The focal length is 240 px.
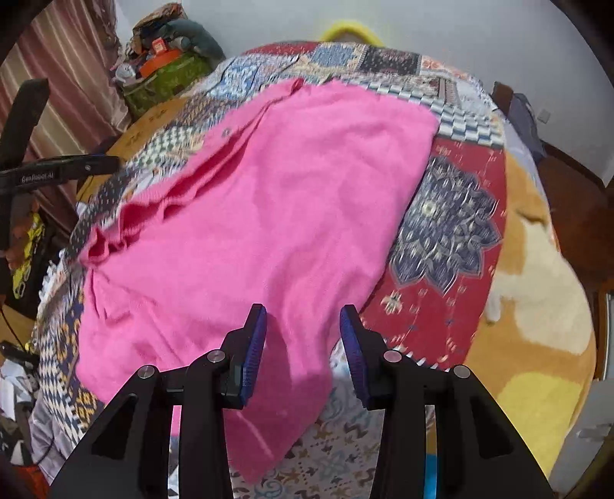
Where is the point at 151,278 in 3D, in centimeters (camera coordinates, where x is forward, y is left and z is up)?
(15.1, 11.0, -1.7)

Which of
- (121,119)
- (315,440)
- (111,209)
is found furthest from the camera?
(121,119)

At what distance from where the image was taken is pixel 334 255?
14.7 centimetres

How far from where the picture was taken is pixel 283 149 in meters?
0.188

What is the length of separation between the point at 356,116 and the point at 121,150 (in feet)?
2.580

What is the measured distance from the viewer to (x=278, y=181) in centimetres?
17.5

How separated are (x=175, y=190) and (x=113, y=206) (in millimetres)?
261

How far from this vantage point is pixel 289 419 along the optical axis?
0.105 meters

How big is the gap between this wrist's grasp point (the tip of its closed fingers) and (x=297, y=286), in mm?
22

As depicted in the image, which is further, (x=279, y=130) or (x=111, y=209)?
(x=111, y=209)

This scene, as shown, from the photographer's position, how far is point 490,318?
0.123 metres

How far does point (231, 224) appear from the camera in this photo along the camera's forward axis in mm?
169

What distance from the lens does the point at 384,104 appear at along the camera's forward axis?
19.6 cm

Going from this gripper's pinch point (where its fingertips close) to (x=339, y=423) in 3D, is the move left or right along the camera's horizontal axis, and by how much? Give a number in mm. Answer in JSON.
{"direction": "right", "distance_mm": 21}

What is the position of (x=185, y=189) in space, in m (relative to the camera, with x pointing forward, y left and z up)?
(0.198, 0.106, 0.061)

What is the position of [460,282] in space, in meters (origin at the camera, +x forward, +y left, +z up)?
(0.136, -0.111, -0.019)

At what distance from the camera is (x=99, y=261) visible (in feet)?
0.548

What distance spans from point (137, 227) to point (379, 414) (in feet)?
0.809

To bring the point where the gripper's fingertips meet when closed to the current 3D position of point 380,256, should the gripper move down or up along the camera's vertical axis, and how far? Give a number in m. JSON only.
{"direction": "up", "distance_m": 0.036}

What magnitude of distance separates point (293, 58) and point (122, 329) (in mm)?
684

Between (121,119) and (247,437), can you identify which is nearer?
(247,437)

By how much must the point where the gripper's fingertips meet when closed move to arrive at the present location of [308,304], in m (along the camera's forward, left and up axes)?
(0.007, -0.004, 0.008)

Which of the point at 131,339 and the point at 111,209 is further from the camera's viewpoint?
the point at 111,209

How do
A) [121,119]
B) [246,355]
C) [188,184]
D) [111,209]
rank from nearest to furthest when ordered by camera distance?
[246,355]
[188,184]
[111,209]
[121,119]

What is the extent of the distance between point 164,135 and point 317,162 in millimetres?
495

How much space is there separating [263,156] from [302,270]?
4.26 inches

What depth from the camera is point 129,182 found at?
331 millimetres
